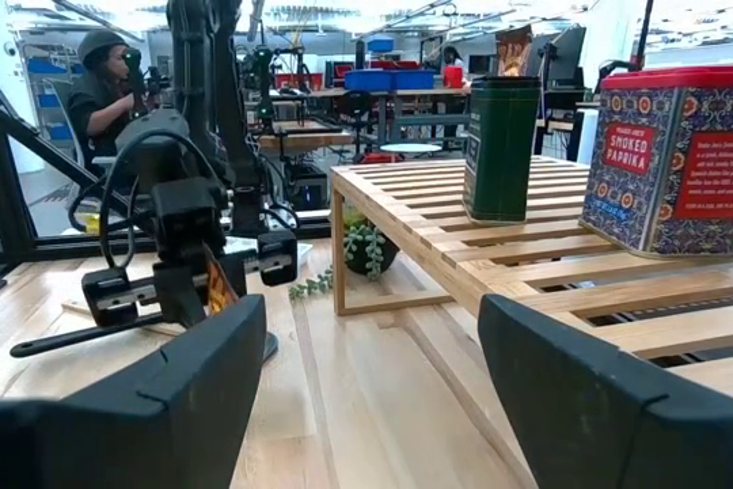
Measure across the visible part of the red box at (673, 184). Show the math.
Real span: about 8.3 cm
Opposite edges: (673, 68), (673, 256)
Span in the image = 256 - 68 = 188 px
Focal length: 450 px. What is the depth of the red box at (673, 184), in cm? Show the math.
Distance from the camera = focal length * real span / span in the image = 450 * 8.3 / 188 = 19.9 cm
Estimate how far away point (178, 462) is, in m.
0.061
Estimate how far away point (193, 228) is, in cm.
37.2
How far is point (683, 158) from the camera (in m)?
0.190
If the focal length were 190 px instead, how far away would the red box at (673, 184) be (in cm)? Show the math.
Distance from the camera = focal length * real span / span in the image = 190 * 8.3 / 188 = 8.4 cm
